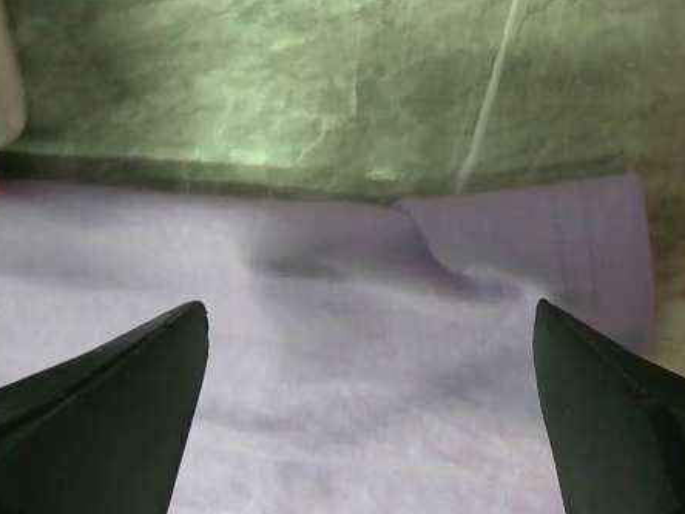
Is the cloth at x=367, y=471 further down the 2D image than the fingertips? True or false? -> true
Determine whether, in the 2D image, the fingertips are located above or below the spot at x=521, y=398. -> above
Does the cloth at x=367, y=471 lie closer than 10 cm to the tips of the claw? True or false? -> true
